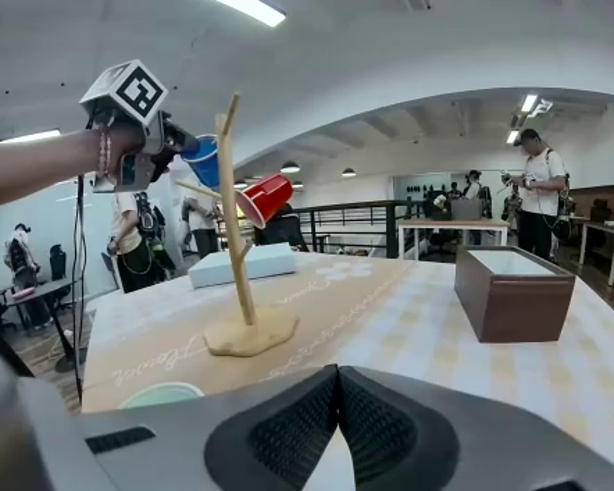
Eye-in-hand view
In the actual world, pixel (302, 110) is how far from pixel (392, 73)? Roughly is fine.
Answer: 154cm
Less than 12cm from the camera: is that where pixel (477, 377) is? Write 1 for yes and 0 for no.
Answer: 0
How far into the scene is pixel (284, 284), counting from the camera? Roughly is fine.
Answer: 56cm
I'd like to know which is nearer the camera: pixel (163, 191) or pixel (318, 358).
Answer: Pixel (318, 358)
